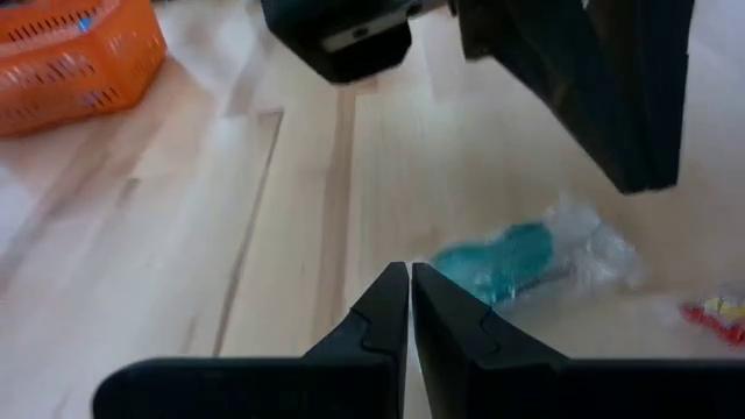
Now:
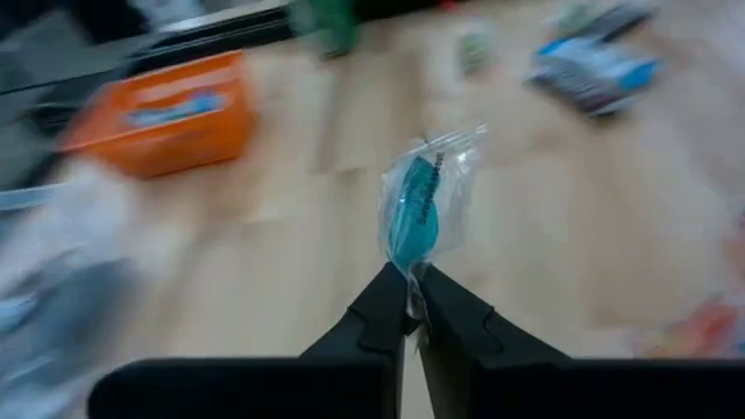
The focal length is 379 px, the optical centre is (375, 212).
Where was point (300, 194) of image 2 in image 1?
[206, 143]
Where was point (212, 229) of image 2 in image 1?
[83, 192]
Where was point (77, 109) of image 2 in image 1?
out of view
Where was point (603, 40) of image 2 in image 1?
out of view
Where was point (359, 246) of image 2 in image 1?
[274, 199]
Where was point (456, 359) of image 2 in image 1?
on the gripper
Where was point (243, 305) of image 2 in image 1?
[102, 288]
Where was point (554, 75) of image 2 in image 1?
out of view
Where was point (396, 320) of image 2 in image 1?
on the gripper
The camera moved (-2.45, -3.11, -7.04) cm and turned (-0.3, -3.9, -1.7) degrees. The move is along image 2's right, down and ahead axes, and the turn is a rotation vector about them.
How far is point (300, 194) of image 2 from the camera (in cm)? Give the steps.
Match in image 1: (206, 143)
Lens distortion: small
Corrected for the turn = (206, 143) rotated by (0.3, 3.9, 1.7) degrees = (238, 138)
Disparity in x = 238 - 300 = -62 px
Pixels from centre = 238 - 375 = -137 px
Depth = (focal length * move right - pixels from centre * move ahead) / disparity = (379 * (-2.45) - (-137) * (-7.04)) / (-62) = (-928.55 - 964.48) / (-62) = -1893.03 / (-62) = 30.5 cm
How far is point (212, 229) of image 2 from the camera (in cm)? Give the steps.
Match in image 1: (83, 192)
Lens distortion: small
Corrected for the turn = (83, 192) rotated by (0.3, 3.9, 1.7) degrees = (123, 183)
Disparity in x = 123 - 212 = -89 px
Pixels from centre = 123 - 375 = -252 px
Depth = (focal length * move right - pixels from centre * move ahead) / disparity = (379 * (-2.45) - (-252) * (-7.04)) / (-89) = (-928.55 - 1774.08) / (-89) = -2702.63 / (-89) = 30.4 cm
